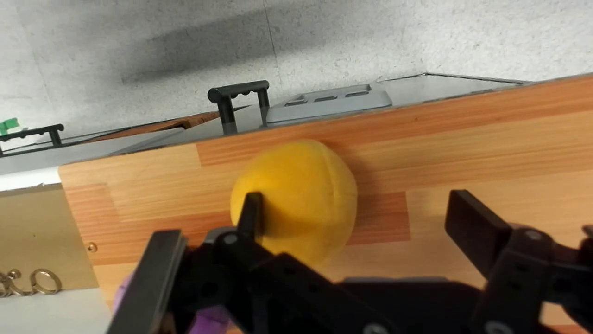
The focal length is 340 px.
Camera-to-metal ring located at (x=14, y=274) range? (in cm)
40.0 cm.
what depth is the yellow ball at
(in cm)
15.8 cm.
